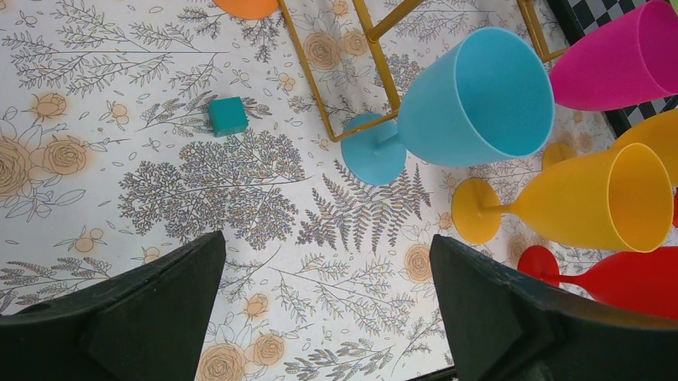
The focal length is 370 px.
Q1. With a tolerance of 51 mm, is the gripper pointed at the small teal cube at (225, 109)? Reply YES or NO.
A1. NO

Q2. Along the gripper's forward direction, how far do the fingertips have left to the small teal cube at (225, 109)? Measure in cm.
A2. 16.4 cm ahead.

